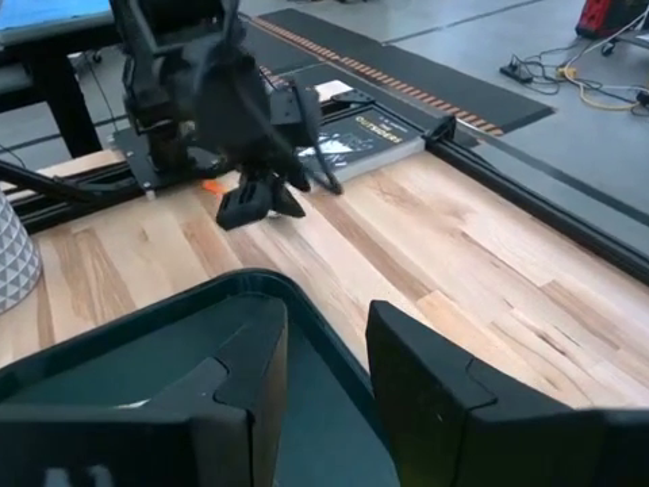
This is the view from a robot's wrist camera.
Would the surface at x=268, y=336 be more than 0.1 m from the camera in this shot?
no
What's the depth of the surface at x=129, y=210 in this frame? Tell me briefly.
Estimated at 0.630 m.
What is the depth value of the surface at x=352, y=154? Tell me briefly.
0.699 m, roughly.
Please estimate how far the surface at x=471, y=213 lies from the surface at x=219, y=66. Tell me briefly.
approx 0.408 m
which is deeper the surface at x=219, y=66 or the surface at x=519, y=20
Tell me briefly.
The surface at x=519, y=20 is further.
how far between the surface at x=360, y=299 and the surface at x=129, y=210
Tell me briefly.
Straight line: 0.374 m.
